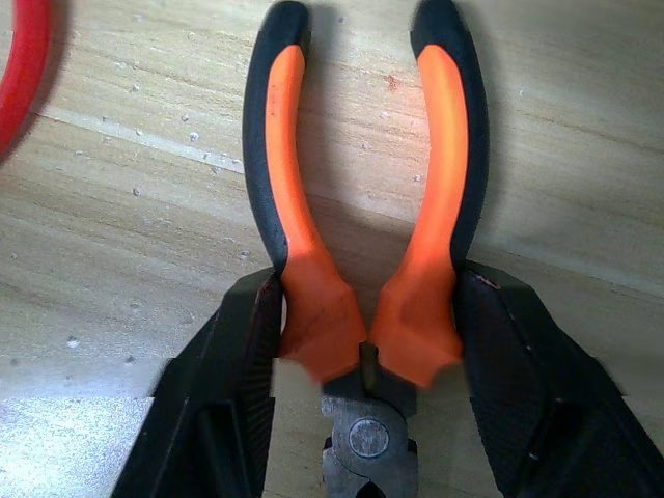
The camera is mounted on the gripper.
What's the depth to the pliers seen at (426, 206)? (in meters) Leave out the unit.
0.092
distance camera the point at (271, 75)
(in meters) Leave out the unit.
0.093
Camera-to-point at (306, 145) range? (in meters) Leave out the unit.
0.108
